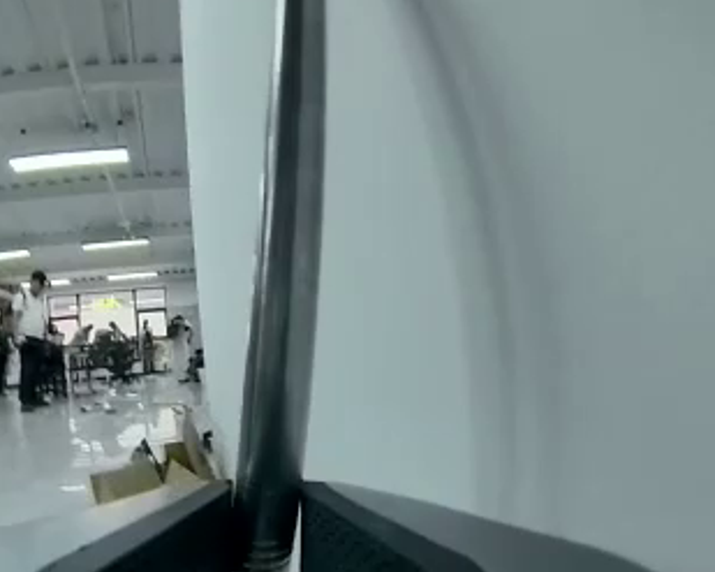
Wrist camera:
**Need depth of the spot at (17, 105) from the camera.
A) 7 ft
B) 12 ft**
A) 7 ft

**Would you say the spot at (107, 33) lies more than 4 ft from where the camera is?
A) Yes
B) No**
A) Yes

**From the viewpoint of this shot, is the spot at (82, 151) under 18 ft away?
A) No
B) Yes**
B) Yes

**What's the distance between the spot at (35, 188) and the spot at (165, 84)?
A) 3 ft
B) 9 ft
C) 5 ft**
B) 9 ft

**Which is at less depth: the spot at (35, 188) or the spot at (165, 84)?
A) the spot at (35, 188)
B) the spot at (165, 84)**
B) the spot at (165, 84)

**At what distance from the camera does the spot at (12, 28) appear?
A) 1 ft
B) 5 ft
C) 3 ft
D) 2 ft**
B) 5 ft

**Where along the depth axis is the spot at (121, 19), counting from the camera? A rough figure will do.**
6 ft

